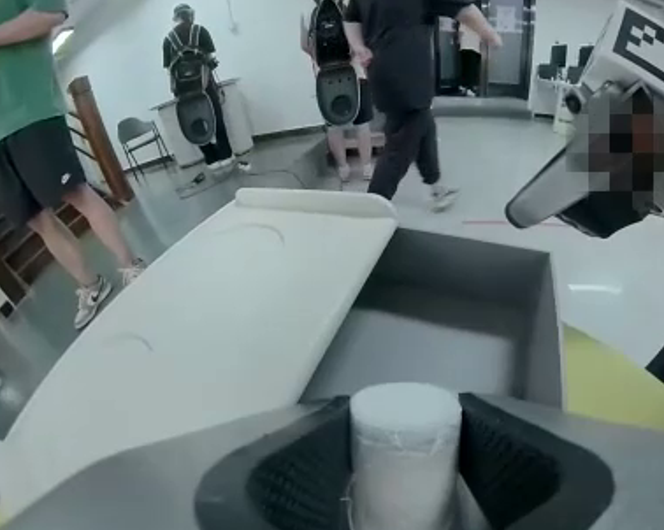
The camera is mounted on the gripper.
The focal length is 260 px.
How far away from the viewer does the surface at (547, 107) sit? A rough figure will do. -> 3.1 m
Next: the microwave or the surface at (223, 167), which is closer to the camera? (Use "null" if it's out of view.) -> null
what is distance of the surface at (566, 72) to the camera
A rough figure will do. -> 2.4 m
